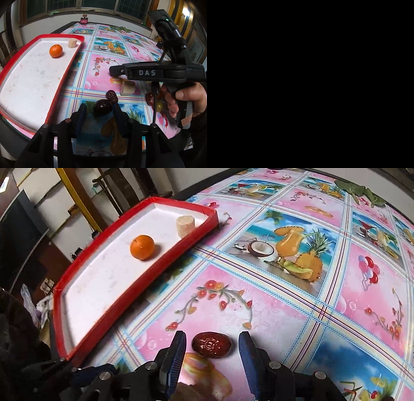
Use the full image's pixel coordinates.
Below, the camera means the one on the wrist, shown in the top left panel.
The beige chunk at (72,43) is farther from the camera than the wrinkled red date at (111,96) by 8 centimetres.
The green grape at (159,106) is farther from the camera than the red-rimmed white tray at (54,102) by 3 centimetres.
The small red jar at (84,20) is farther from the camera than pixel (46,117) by 35 centimetres.
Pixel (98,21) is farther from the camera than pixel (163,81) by 95 centimetres.
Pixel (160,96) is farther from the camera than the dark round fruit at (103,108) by 3 centimetres.
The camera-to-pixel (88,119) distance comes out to 12 centimetres.
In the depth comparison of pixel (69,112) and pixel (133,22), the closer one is pixel (69,112).
